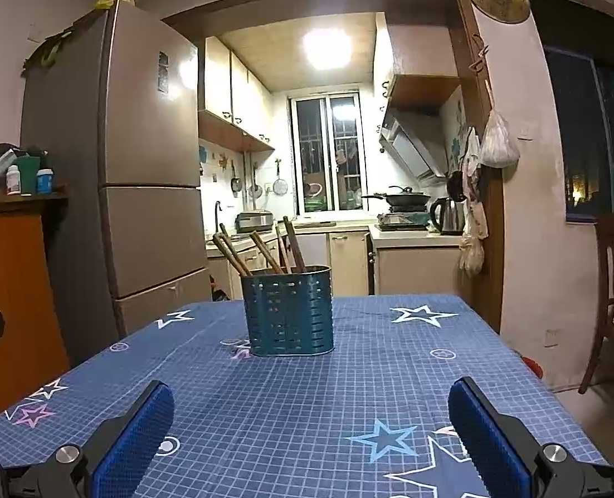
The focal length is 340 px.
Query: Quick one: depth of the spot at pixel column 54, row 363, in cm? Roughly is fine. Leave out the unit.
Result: 85
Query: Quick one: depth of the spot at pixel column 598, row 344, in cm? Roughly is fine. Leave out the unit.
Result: 124
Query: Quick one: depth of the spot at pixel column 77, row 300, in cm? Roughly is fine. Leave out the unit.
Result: 98
